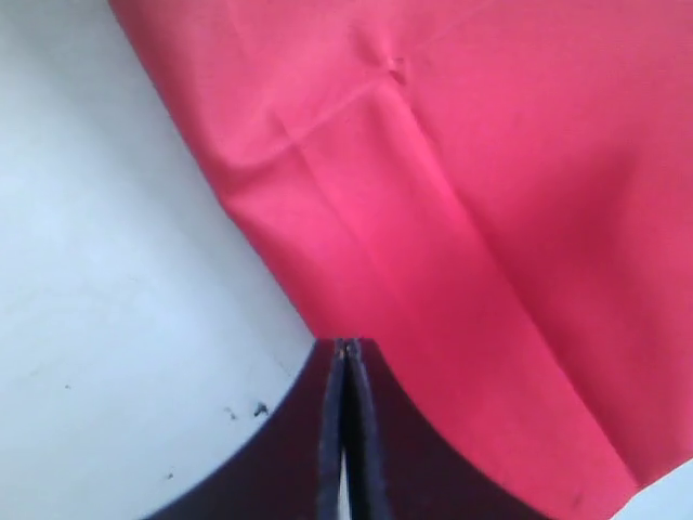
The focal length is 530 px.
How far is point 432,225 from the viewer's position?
9.60 inches

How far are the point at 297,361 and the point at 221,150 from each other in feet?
0.346

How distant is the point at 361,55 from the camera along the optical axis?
0.716 feet

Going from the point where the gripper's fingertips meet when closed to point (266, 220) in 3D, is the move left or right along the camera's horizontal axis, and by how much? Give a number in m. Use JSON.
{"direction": "left", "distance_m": 0.033}

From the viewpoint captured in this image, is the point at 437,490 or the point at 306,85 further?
the point at 306,85

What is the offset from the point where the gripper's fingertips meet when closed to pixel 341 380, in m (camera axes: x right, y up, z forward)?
(-0.002, 0.006, -0.023)

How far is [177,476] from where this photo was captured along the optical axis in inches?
9.73

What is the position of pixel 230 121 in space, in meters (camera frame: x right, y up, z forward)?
(-0.044, 0.044, 0.208)

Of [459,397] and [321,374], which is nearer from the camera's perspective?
[321,374]

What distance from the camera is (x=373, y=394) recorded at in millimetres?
90

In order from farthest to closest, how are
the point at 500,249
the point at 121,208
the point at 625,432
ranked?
the point at 625,432, the point at 500,249, the point at 121,208

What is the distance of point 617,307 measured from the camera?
0.920ft

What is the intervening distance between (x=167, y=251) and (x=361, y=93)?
106mm

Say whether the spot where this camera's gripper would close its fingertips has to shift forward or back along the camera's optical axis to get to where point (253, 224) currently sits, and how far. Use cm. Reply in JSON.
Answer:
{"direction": "forward", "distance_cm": 10.0}

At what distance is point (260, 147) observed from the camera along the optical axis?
0.701ft

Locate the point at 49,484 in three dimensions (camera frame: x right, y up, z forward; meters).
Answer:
(-0.128, -0.108, 0.234)

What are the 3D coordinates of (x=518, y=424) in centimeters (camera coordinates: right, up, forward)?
(9.1, -9.8, 28.1)

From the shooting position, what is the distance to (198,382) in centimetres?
24.2

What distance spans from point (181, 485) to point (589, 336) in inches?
8.46

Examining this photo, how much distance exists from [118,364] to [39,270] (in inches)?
2.01

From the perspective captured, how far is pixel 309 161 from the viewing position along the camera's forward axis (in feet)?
0.723

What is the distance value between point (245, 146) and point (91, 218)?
70 mm

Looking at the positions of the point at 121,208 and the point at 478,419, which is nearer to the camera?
the point at 121,208

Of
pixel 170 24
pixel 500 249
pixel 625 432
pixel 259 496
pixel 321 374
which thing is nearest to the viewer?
pixel 259 496

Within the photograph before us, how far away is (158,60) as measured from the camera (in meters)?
0.197

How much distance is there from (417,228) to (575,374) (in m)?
0.122

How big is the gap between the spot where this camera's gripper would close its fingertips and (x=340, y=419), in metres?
0.033
